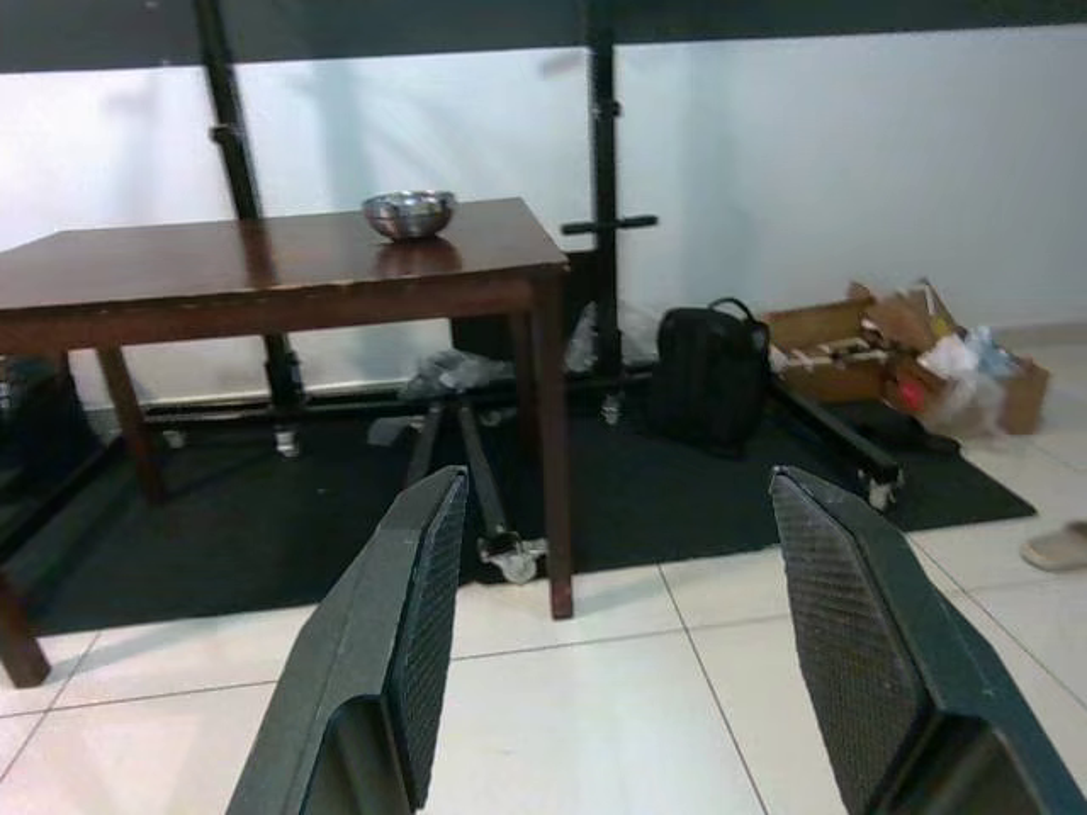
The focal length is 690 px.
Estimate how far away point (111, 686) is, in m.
1.057
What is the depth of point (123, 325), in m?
0.868
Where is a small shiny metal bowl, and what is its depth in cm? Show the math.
Location: (408, 214)
Opposite edges: (368, 219), (452, 213)
Apparent size = sqrt((452 - 368)**2 + (219 - 213)**2) = 84 px
Actual size ~ 13.1 cm
Depth = focal length * actual size / apparent size = 690 * 13.1 / 84 = 107.6 cm
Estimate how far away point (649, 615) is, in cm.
114.0
